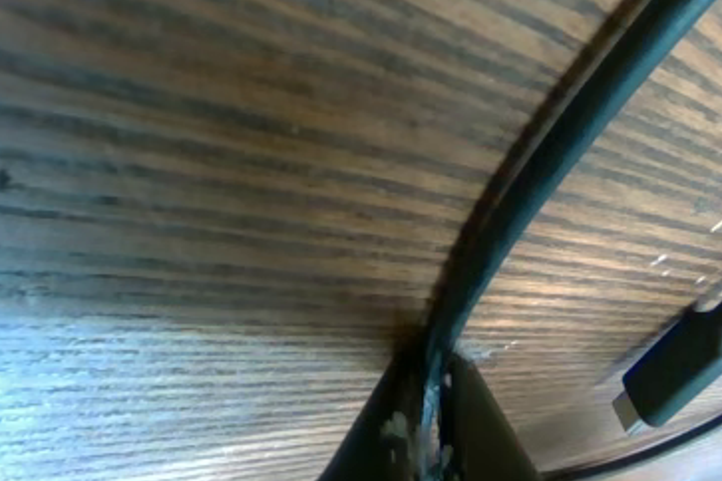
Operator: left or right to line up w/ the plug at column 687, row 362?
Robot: right
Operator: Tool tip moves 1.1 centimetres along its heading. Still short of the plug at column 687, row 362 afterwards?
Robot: Yep.
